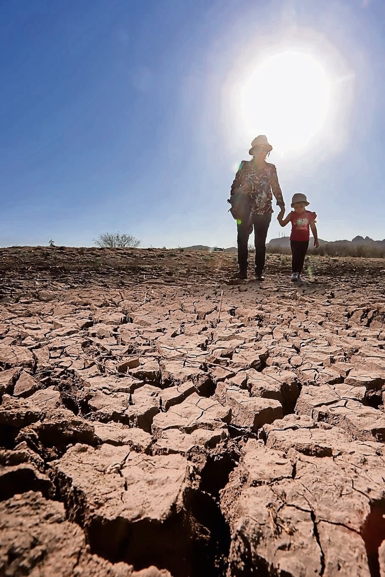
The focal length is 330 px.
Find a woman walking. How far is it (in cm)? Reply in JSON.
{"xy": [254, 204], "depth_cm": 375.2}
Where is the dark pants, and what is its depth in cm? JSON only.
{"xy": [258, 239], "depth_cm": 383.0}
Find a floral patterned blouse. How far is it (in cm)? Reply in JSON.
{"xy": [259, 185], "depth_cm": 378.2}
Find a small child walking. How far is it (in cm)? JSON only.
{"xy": [299, 231], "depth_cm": 402.2}
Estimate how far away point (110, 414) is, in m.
1.498
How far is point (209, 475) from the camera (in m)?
1.313
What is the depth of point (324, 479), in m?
1.265
